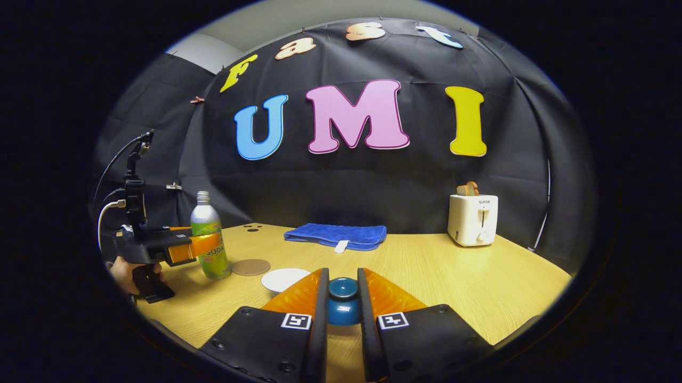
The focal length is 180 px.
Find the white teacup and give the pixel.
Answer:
(284,279)

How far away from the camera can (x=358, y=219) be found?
26.15 inches

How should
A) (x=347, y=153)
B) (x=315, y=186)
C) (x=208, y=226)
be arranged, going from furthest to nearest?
(x=315, y=186)
(x=347, y=153)
(x=208, y=226)

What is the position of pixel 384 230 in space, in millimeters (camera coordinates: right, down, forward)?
(156, 142, 601)

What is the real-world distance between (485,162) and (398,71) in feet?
1.669

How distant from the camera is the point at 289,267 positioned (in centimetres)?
36.8

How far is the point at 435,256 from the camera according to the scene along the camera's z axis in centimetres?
36.6

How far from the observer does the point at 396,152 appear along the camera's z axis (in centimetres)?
55.4

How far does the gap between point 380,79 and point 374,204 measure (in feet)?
1.829

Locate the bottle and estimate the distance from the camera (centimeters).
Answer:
(216,264), 22.9 centimeters

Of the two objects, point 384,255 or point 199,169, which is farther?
point 199,169

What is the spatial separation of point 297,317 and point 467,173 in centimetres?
63.9

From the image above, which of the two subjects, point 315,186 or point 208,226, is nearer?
point 208,226

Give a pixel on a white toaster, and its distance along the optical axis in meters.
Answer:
(472, 219), 0.342 meters

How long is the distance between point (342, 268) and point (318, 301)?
11.87 inches

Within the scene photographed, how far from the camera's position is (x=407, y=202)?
1.917ft

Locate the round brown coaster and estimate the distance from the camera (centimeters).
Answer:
(251, 266), 32.8 centimeters

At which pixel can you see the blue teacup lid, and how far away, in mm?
[342, 300], 97 mm

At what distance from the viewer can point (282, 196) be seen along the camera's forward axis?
2.469 ft

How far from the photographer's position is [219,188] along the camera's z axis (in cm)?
90.4

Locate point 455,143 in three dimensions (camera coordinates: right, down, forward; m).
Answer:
(0.386, -0.204, 0.463)

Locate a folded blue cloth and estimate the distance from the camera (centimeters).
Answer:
[337, 235], 57.5 centimeters

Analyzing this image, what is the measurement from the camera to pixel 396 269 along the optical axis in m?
0.335
